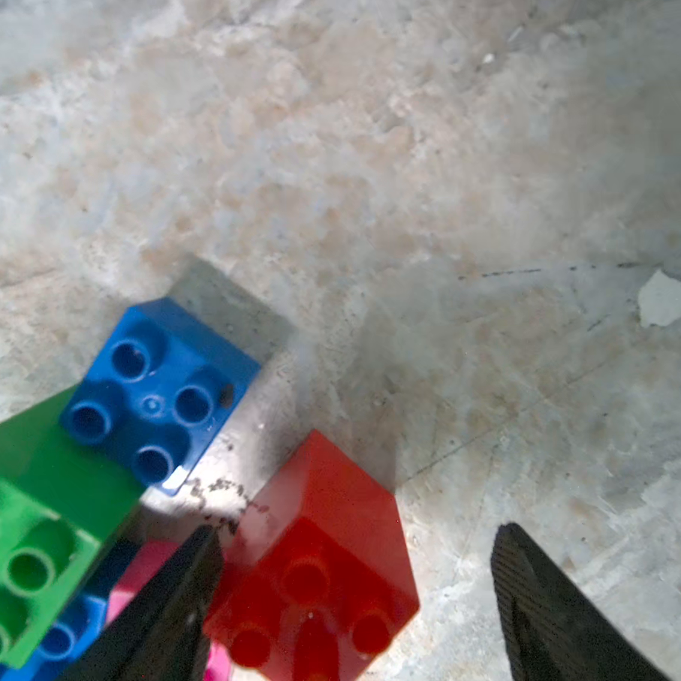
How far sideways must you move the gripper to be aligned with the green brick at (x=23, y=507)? left 5.8 centimetres
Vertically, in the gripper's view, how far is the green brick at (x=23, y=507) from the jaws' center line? up 2.7 centimetres
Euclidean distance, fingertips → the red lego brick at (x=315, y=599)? 2.0 centimetres
